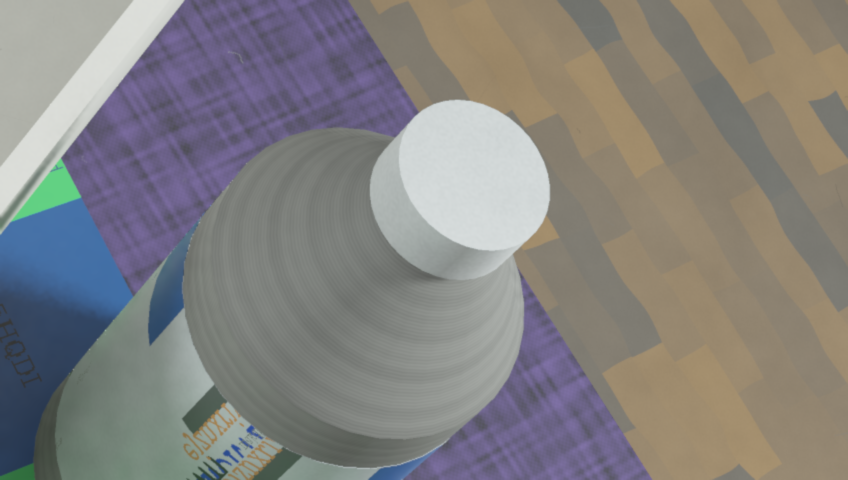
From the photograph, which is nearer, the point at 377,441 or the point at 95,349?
the point at 377,441

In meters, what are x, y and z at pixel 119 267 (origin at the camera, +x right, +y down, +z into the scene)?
(-0.069, 0.006, 0.707)

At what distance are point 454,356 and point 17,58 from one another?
175mm

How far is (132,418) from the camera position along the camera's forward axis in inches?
24.66

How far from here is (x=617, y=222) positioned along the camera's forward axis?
156.3 cm

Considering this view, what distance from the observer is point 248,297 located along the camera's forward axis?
58.3 centimetres

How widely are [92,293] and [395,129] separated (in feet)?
0.311

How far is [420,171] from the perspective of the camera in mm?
560

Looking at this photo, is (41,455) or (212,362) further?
(41,455)

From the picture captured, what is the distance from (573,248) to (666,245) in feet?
0.177

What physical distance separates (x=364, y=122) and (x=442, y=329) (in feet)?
0.588

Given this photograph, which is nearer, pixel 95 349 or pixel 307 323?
pixel 307 323

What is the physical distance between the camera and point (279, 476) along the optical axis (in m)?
0.607

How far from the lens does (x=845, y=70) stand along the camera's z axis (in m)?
1.670

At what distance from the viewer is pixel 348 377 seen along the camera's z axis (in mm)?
581

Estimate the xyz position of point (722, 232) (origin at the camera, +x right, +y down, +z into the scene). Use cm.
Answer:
(15.1, -0.4, 158.9)

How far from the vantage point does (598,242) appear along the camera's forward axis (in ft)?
5.095
